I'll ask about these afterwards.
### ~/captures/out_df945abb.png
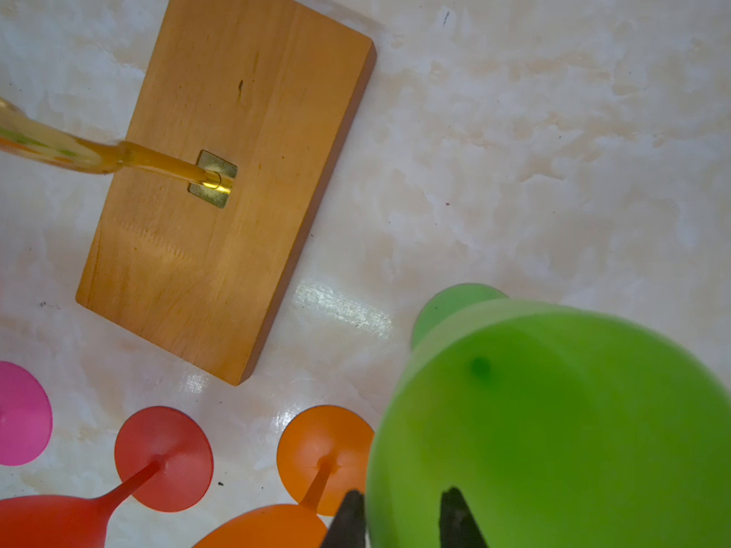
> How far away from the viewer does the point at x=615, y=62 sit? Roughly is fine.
Looking through the camera, the point at x=615, y=62 is about 9 inches away.
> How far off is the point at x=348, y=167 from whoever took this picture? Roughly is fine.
The camera is separated from the point at x=348, y=167 by 10 inches.
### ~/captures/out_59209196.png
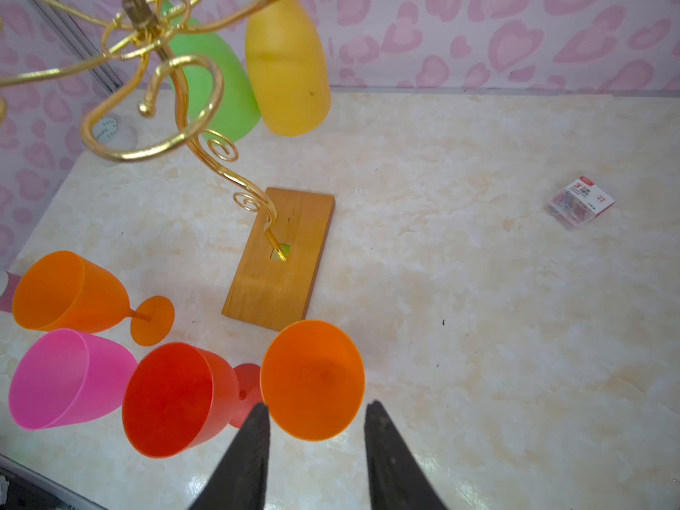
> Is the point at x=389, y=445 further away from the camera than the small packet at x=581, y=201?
no
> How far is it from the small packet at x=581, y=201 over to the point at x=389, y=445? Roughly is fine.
The segment joining the small packet at x=581, y=201 and the point at x=389, y=445 has a length of 18 inches.
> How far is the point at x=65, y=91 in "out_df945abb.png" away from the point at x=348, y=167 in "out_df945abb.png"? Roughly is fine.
A string stretched from the point at x=65, y=91 in "out_df945abb.png" to the point at x=348, y=167 in "out_df945abb.png" would measure 8 inches.
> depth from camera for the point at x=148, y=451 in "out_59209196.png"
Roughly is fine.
The range from the camera to the point at x=148, y=451 in "out_59209196.png" is 8 inches.
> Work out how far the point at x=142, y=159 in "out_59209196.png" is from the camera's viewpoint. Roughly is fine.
Measured from the camera, the point at x=142, y=159 in "out_59209196.png" is 4 inches away.
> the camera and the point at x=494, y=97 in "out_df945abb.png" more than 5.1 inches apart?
yes
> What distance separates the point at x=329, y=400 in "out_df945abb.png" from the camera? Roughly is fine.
Looking through the camera, the point at x=329, y=400 in "out_df945abb.png" is about 10 inches away.
